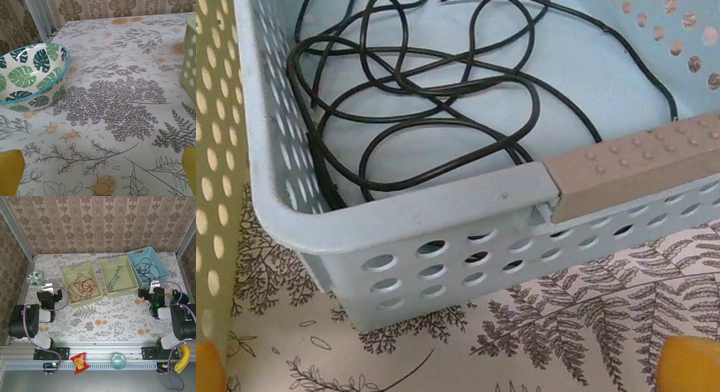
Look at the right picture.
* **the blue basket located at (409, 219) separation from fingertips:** 3.1 cm
